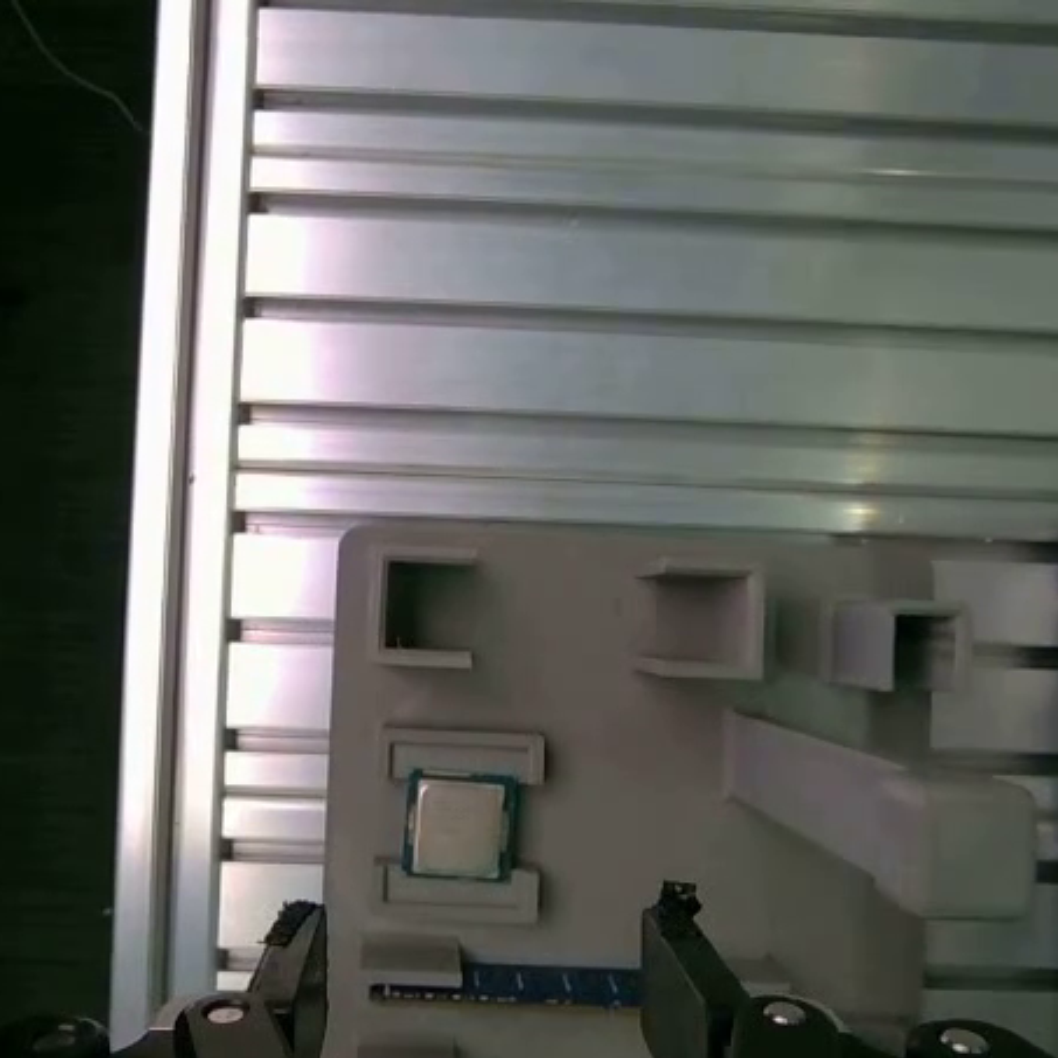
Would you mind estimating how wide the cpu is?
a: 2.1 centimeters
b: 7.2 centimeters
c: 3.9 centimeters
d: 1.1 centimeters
c
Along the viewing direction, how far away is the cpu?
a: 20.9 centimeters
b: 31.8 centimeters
b
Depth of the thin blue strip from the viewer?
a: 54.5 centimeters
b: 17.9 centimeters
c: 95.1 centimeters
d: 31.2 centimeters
d
